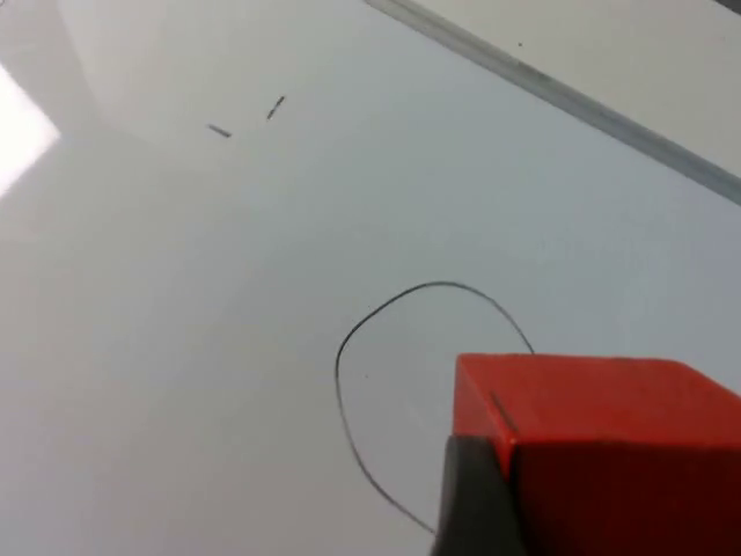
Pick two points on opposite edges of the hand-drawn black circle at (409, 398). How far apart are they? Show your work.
Actual size ≈ 11.2 cm
Edge pixels: (368, 478), (469, 286)
Size in the image = √((469 − 368)² + (478 − 286)²) = 217 px
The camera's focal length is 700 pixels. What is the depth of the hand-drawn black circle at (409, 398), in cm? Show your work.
Depth = focal length × actual size / size in the image = 700 × 11.2 / 217 = 36.1 cm
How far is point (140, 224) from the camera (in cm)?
36.5
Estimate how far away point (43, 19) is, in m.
0.40
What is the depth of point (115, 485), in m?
0.32
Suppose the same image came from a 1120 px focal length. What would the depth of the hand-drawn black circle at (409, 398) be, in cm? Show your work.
Depth = focal length × actual size / size in the image = 1120 × 11.2 / 217 = 57.8 cm
